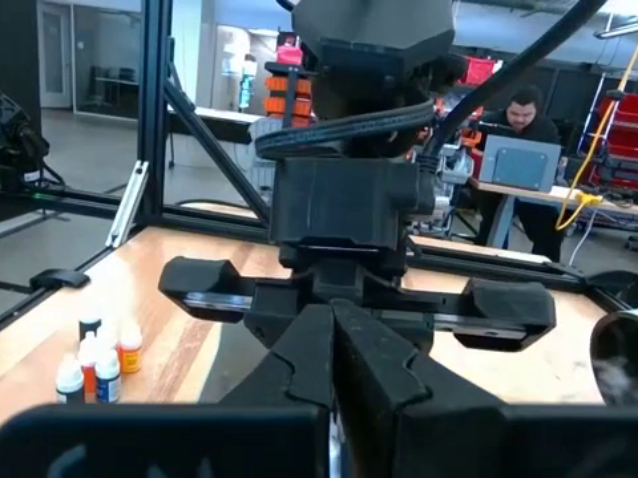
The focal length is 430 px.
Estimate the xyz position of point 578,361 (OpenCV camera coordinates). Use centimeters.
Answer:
(29.5, 14.1, 50.9)

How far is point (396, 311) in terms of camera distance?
0.203 m

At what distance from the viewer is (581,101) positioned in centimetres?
431.7

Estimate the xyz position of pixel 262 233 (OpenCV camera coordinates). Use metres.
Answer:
(-0.096, -0.010, 0.711)

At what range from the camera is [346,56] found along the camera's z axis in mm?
170

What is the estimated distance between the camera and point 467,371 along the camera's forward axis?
45.6 cm

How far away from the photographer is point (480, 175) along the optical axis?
89.74 inches

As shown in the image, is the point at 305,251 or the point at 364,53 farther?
the point at 305,251

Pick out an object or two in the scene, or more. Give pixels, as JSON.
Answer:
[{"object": "person", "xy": [520, 122]}]

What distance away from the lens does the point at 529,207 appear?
2.491 meters

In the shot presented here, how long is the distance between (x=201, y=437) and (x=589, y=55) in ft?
17.958

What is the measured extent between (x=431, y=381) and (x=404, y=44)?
14.2 cm

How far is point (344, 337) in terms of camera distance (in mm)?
85

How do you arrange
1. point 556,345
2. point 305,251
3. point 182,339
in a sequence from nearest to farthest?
point 305,251
point 182,339
point 556,345

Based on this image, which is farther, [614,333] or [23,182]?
[23,182]

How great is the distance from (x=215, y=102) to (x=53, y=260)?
98.62 inches

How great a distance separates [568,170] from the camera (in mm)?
2555

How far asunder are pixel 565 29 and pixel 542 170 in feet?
7.569
